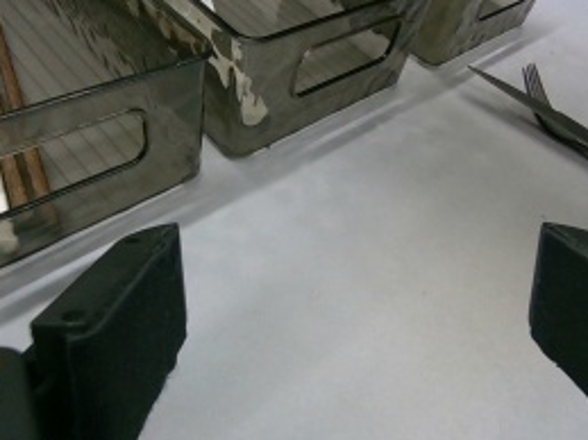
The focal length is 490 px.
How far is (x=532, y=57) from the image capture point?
40.6 centimetres

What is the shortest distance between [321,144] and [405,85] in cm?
9.7

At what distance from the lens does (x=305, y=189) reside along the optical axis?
269mm

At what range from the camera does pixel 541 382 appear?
22.3cm

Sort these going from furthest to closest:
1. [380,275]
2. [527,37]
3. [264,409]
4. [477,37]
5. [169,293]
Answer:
[527,37]
[477,37]
[380,275]
[264,409]
[169,293]

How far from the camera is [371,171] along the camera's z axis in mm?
287

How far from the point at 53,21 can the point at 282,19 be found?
0.154 meters

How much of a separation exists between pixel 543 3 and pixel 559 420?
42.3 centimetres

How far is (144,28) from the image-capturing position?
0.833ft

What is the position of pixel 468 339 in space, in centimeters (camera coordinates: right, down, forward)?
(8.3, 5.7, 23.0)

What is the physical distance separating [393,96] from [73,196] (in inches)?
8.59

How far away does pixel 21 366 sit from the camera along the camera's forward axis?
62mm

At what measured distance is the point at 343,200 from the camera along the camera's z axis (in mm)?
270

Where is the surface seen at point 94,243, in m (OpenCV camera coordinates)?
(-0.090, 0.011, 0.226)

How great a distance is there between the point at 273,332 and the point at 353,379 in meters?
0.040

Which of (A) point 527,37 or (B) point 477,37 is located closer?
(B) point 477,37

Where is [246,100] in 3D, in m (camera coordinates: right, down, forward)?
(-0.023, -0.058, 0.240)

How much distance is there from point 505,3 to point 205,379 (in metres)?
0.351

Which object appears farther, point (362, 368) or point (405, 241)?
point (405, 241)

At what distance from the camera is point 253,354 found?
208 mm

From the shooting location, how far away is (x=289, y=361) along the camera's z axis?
209mm

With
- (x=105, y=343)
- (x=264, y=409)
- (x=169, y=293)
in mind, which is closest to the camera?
(x=105, y=343)

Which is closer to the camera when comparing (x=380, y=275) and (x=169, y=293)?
(x=169, y=293)
